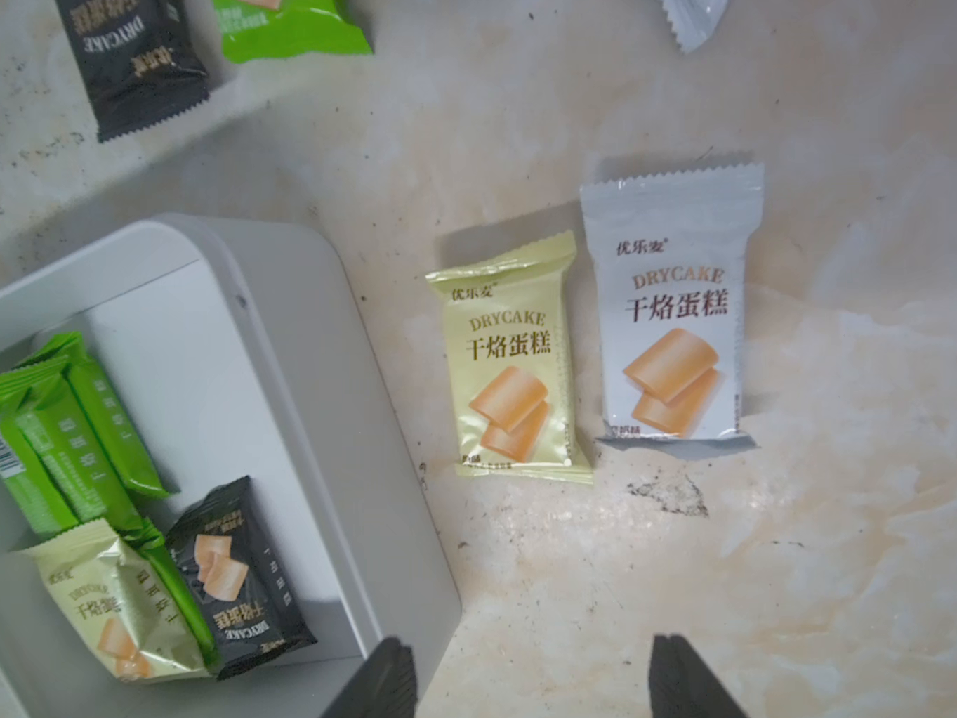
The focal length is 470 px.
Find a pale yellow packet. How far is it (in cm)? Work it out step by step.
Position in the image: (504, 317)
Endpoints: (500, 255), (517, 474)
Size in pixels = sqrt((517 - 500)^2 + (474 - 255)^2) = 220 px
Physical size: about 7.3 cm
Distance = focal length * physical size / size in pixels = 470 * 7.3 / 220 = 15.6 cm
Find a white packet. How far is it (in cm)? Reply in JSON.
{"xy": [672, 225], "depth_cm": 14.8}
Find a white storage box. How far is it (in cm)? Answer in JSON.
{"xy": [223, 390], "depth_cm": 20.9}
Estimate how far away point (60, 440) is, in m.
0.198
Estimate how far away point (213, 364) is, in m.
0.207
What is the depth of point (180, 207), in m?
0.197
